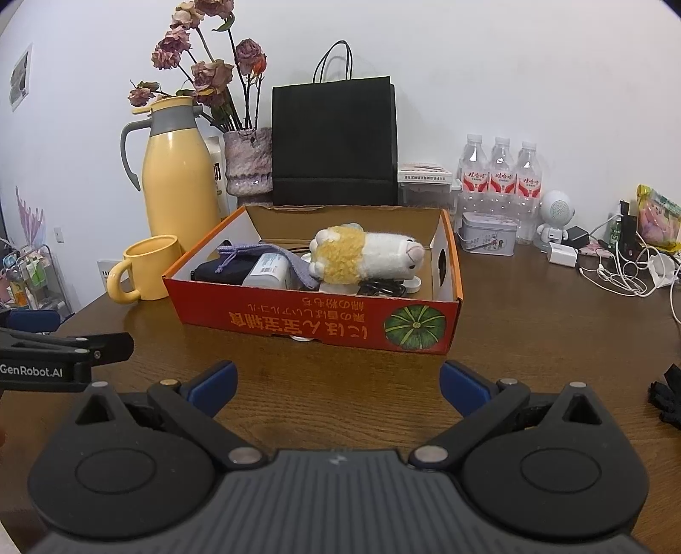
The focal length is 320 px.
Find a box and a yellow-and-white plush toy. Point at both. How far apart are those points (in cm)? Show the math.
Box: pixel (419, 322), depth ≈ 28.7 cm
Yellow-and-white plush toy: pixel (348, 255), depth ≈ 31.4 cm
Difference across the image ≈ 9.2 cm
Depth difference = 31.4 - 28.7 = 2.7 cm
Straight-line distance = √(difference across the image² + depth difference²) = √(9.2² + 2.7²) = 9.6 cm
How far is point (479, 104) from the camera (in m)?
0.54
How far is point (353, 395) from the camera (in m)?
0.27
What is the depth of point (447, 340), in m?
0.29
